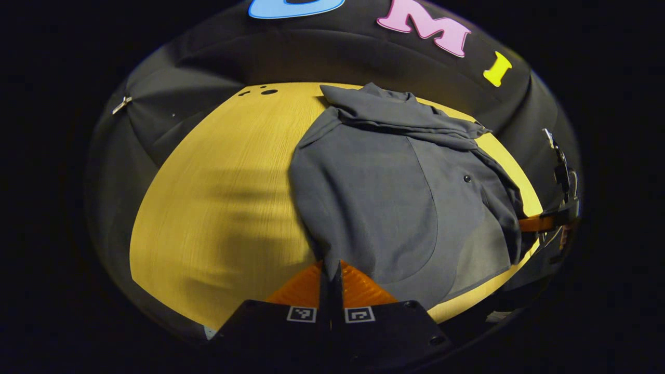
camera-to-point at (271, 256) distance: 5.6 in
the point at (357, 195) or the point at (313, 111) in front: the point at (357, 195)
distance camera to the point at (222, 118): 12.3 in
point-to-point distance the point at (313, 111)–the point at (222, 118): 9.2 in
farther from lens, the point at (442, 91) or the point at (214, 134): the point at (442, 91)
